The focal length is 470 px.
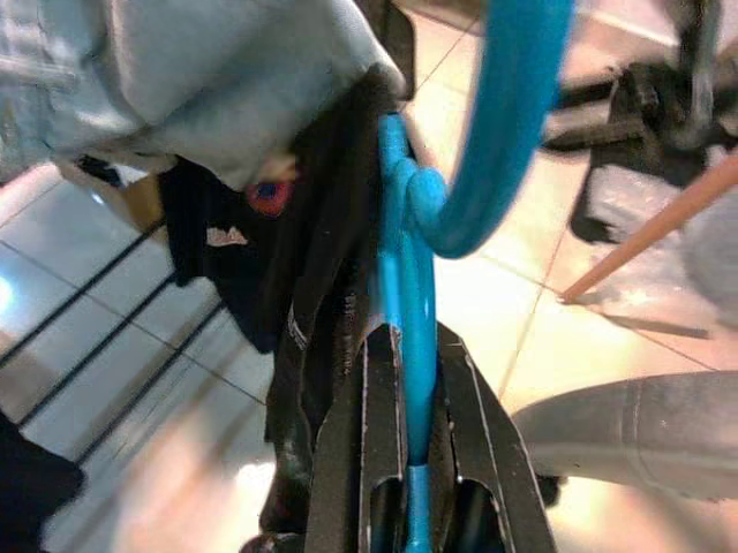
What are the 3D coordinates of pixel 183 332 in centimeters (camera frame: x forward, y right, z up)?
(94.1, -36.5, -11.1)

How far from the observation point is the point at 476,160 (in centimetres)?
6.2

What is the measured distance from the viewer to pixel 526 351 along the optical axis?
3.345ft

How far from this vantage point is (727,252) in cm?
98.5

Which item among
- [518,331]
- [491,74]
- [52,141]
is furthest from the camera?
[518,331]

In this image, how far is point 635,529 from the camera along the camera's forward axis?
2.772 feet

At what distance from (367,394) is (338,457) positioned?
0.037 ft

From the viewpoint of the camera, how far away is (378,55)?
175mm

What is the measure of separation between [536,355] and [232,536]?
0.69 meters

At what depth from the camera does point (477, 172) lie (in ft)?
0.20

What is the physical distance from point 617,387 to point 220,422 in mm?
687

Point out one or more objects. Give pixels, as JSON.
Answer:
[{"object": "blue hanger", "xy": [407, 346]}]

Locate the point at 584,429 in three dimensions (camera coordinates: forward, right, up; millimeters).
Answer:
(462, 216, -151)

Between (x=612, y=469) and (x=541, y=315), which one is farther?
(x=541, y=315)

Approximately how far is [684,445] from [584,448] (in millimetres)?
107

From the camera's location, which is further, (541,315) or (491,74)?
(541,315)

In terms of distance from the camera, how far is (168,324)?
94.4 centimetres

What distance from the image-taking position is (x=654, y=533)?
847mm
